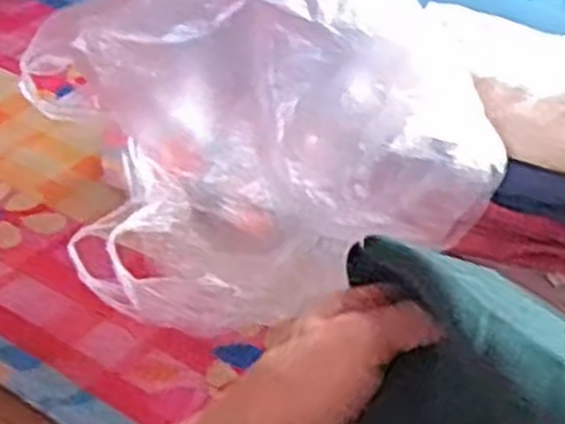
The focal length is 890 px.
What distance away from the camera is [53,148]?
1.010 m

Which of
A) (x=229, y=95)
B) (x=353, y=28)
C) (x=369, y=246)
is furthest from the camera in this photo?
(x=229, y=95)

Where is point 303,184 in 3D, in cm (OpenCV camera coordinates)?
(1.9, -2.4, 77.6)

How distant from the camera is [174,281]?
0.748m

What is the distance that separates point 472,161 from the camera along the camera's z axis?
75.4 cm

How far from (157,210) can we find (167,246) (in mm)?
34

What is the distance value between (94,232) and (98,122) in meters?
0.203

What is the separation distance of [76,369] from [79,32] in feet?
0.999

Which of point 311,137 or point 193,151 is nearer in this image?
point 311,137

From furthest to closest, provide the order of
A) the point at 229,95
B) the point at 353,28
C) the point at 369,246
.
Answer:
the point at 229,95 > the point at 353,28 > the point at 369,246

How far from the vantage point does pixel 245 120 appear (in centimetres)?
84.8

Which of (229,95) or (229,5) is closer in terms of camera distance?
(229,5)

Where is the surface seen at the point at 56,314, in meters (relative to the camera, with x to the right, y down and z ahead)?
(-0.203, 0.093, 0.811)

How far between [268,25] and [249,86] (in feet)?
0.227

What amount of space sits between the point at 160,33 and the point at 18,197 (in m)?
0.263

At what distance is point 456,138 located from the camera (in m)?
0.754

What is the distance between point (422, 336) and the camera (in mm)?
391

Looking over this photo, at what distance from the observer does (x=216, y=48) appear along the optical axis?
856 millimetres

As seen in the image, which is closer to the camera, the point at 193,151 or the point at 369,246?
the point at 369,246

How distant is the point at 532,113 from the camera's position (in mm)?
774

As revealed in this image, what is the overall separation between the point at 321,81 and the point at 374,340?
0.423 metres

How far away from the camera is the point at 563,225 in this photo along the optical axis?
28.85 inches

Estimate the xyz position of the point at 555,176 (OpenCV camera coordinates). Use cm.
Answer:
(22.9, -3.0, 73.6)
